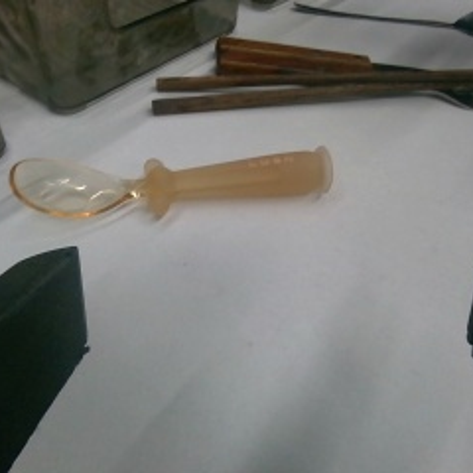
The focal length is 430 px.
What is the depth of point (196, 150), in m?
0.209
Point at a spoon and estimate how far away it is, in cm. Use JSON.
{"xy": [62, 188], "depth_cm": 18.0}
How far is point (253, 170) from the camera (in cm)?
18.7
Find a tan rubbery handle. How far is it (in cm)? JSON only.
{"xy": [282, 174], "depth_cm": 18.7}
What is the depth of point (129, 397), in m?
0.130
